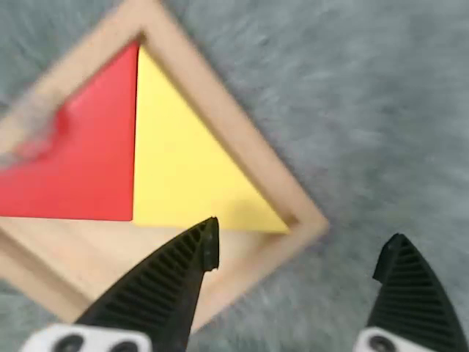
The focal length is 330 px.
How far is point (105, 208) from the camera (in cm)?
13.5
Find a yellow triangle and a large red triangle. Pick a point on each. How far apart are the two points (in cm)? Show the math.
Yellow triangle: at (187, 182), depth ≈ 13.7 cm
Large red triangle: at (82, 179), depth ≈ 13.0 cm
Offset across the image ≈ 4.0 cm
Depth offset = 13.7 − 13.0 = 0.7 cm
Total distance = √(offset across the image² + depth offset²) = √(4.0² + 0.7²) = 4.1 cm
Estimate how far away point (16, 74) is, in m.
0.123
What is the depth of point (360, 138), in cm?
14.9
